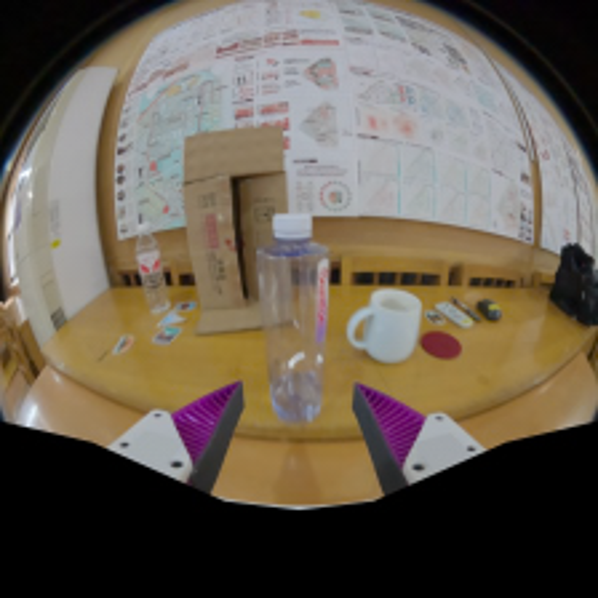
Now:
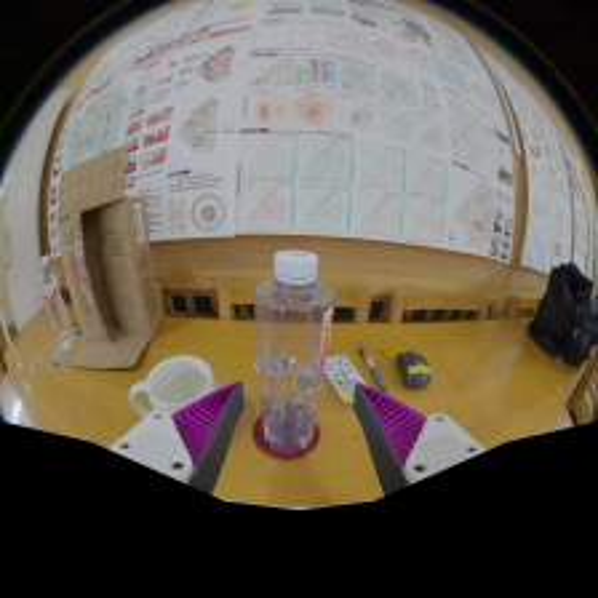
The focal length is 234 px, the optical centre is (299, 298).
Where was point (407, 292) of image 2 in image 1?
[470, 264]
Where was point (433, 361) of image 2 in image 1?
[497, 308]
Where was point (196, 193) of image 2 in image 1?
[324, 179]
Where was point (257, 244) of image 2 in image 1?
[370, 224]
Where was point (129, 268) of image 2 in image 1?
hidden
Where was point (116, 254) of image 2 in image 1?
[264, 221]
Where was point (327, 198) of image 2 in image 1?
[420, 193]
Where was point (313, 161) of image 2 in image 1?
[411, 165]
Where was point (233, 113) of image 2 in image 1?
[349, 119]
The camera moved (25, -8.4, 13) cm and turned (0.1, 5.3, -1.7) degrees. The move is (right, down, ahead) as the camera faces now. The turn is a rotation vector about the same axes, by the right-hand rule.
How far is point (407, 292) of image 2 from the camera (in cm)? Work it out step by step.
Match in image 1: (470, 264)
Lens distortion: too large to triangulate
Depth: about 54.8 cm
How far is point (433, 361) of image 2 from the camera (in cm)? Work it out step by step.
Match in image 1: (497, 308)
Lens distortion: too large to triangulate
Depth: about 41.0 cm
